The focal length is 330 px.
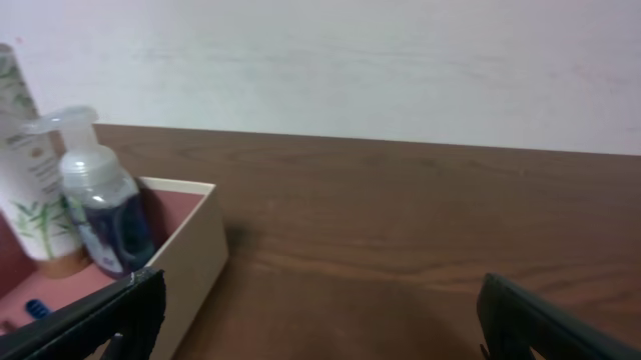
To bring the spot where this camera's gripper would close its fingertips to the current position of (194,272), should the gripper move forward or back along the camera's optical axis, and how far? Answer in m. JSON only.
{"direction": "forward", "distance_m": 0.171}

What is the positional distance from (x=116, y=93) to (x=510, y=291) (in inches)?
30.23

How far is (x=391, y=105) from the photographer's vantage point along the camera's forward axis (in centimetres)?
57.5

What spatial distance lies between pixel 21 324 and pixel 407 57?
1.878 feet

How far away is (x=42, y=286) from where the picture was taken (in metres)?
0.309

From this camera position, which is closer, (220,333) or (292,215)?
(220,333)

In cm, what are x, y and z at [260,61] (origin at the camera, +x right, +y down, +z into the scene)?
(-10.0, -20.8, 57.5)

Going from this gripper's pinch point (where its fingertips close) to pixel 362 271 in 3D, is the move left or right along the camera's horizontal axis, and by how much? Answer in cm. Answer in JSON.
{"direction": "right", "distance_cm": 4.5}

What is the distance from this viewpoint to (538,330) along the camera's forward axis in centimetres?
6.8

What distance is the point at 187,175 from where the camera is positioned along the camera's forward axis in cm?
49.9

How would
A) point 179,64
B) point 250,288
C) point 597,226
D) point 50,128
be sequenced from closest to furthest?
point 50,128, point 250,288, point 597,226, point 179,64

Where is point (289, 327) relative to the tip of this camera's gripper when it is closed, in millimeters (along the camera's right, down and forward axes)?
(-23, 92, 180)

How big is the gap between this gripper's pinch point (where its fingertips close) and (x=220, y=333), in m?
0.214

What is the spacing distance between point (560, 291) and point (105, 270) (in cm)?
43.3

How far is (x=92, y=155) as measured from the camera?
0.863 feet

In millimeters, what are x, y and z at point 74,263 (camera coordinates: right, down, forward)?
(-241, 84, 319)

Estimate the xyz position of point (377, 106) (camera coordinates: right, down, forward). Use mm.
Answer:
(106, -129, 579)

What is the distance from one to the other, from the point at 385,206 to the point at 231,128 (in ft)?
1.217

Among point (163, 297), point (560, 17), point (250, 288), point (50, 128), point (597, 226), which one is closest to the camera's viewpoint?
point (163, 297)

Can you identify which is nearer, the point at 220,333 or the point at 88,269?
the point at 220,333

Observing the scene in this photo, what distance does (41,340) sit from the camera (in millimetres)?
61

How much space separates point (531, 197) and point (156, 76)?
671mm

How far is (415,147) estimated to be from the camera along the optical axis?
1.914ft

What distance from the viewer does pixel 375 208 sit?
1.392 feet

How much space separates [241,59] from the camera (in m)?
0.580

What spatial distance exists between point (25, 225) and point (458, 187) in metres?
0.497

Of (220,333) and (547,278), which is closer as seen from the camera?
(220,333)
